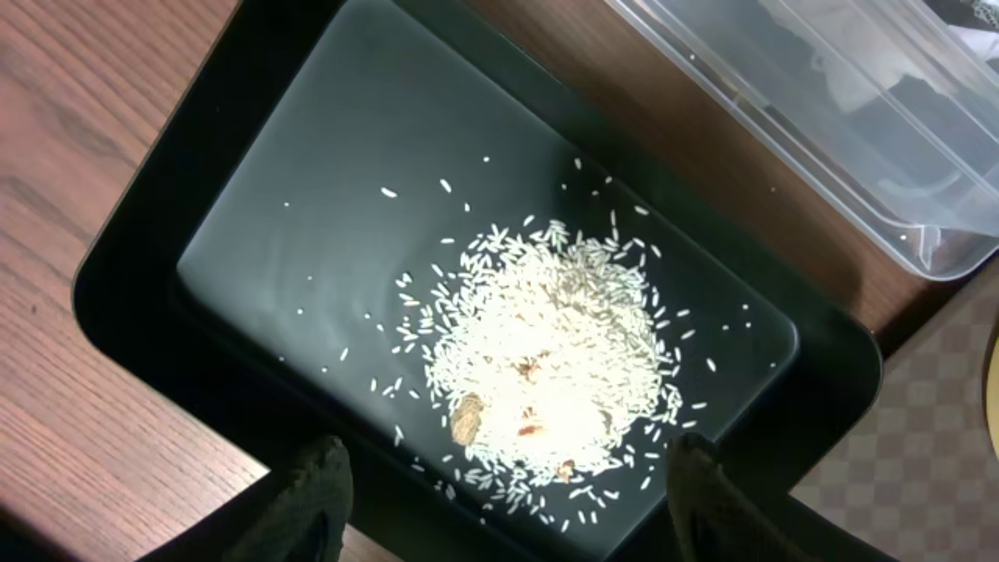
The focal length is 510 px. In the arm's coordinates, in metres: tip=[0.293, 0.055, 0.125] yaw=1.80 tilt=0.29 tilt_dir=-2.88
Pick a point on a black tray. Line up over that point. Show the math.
Black tray: at (252, 283)
Spot straight below the gripper: (504, 311)
Error right in the image: about -0.115 m
Error up in the image: about 0.009 m
Image right, in the arm's axes = (cos(yaw), sin(yaw)) = (cos(1.80), sin(1.80)) = (-0.227, 0.974)
Image up, in the arm's axes = (-sin(yaw), cos(yaw)) = (-0.974, -0.227)
Move = error right * image right + error up * image up = -0.115 * (-0.227, 0.974) + 0.009 * (-0.974, -0.227) = (0.017, -0.114) m
Goal = tip + move = (0.293, 0.055) + (0.017, -0.114) = (0.310, -0.059) m
Distance to move = sqrt(0.017^2 + (-0.114)^2) = 0.115 m
Lined up before moving (within 0.02 m)? 0.115 >= 0.02, so no
